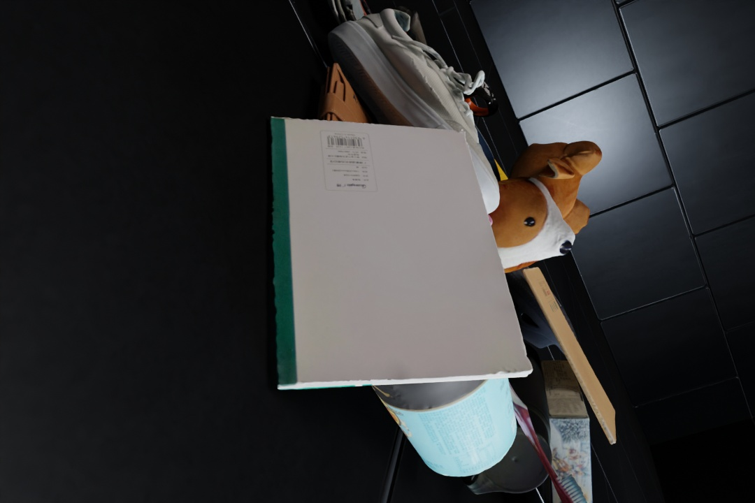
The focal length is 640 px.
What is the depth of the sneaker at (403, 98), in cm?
60.7
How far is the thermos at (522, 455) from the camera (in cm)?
63.7
